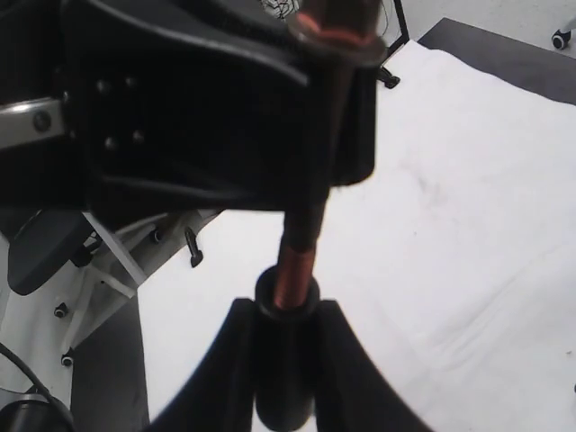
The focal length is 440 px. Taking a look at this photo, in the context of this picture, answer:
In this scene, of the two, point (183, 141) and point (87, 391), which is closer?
point (183, 141)

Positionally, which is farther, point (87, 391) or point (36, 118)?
point (87, 391)

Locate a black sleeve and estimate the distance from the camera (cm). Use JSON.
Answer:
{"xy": [285, 369], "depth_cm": 10.9}

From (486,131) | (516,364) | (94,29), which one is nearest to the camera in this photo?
(94,29)

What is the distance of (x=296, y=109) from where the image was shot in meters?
0.072

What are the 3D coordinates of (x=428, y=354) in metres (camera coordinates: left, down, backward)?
(-0.099, 0.114, -0.326)

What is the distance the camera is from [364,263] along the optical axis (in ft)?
1.372

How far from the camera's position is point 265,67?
0.069m

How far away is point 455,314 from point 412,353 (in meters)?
0.043

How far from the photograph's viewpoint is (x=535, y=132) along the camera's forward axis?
15.82 inches

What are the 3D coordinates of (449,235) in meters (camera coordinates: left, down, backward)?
(-0.134, 0.032, -0.380)

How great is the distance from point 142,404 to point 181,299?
4.70 inches

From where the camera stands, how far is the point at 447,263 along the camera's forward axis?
1.194ft

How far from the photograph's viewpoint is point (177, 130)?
0.083 metres

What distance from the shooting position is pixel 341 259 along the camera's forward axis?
0.441 m

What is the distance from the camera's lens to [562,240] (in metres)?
0.331

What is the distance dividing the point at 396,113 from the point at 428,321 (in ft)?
0.873

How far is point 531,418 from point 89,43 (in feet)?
1.016
